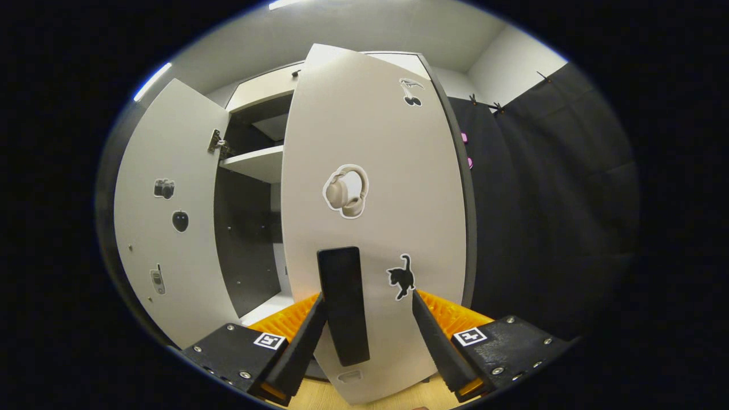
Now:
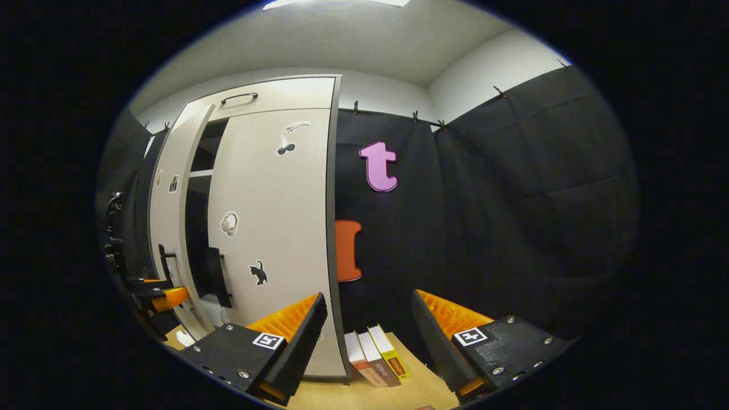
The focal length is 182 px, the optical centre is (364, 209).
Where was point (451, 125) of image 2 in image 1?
[507, 108]
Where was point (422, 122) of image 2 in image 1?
[481, 105]
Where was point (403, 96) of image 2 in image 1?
[449, 81]
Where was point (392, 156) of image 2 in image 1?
[465, 138]
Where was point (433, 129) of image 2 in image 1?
[492, 111]
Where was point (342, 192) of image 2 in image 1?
hidden
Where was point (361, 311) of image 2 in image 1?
hidden
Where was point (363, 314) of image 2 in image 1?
hidden
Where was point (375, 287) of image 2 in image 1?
hidden
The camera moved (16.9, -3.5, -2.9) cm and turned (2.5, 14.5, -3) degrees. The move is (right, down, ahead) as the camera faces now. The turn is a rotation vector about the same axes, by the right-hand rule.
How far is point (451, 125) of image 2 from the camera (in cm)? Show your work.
Same point in image 1: (507, 108)
Lens distortion: too large to triangulate
Depth ~ 87.1 cm
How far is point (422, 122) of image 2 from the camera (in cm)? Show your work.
Same point in image 1: (481, 105)
Lens distortion: too large to triangulate
Depth ~ 94.6 cm
